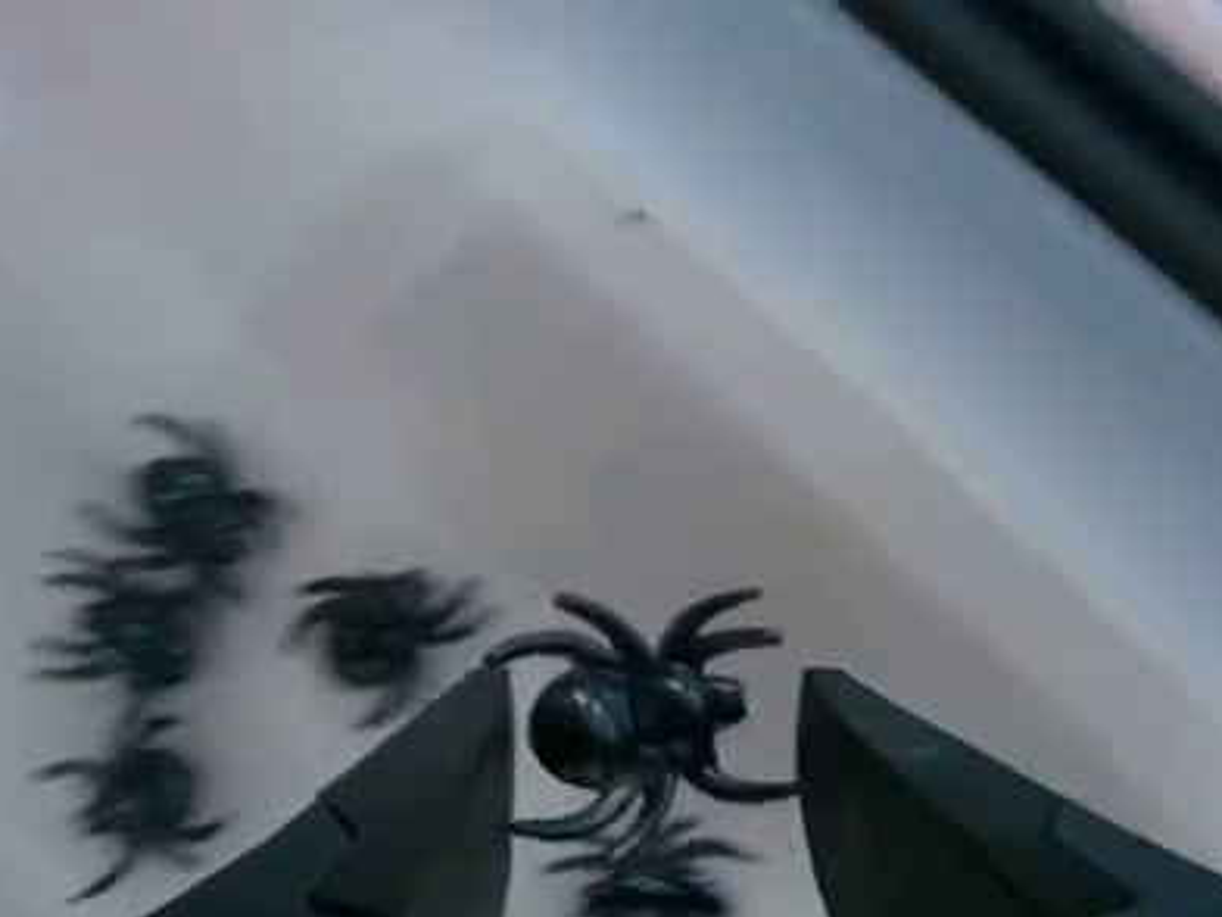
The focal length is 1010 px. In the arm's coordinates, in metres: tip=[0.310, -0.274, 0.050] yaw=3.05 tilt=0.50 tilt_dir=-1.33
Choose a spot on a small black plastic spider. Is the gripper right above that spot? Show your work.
Small black plastic spider: pixel (141, 781)
Spot straight below the gripper: (674, 726)
Offset right in the picture ~ -0.092 m
Offset up in the picture ~ -0.013 m
Picture right, in the arm's axes = (cos(yaw), sin(yaw)) = (cos(3.05), sin(3.05)) = (-0.996, 0.091)
Picture up, in the arm's axes = (-sin(yaw), cos(yaw)) = (-0.091, -0.996)
Move = offset right * picture right + offset up * picture up = -0.092 * (-0.996, 0.091) + (-0.013) * (-0.091, -0.996) = (0.093, 0.005) m
Target = tip + move = (0.310, -0.274) + (0.093, 0.005) = (0.403, -0.269) m
Distance to move = sqrt(0.093**2 + 0.005**2) = 0.093 m
Lined up (within 0.02 m)? 0.093 >= 0.02, so no
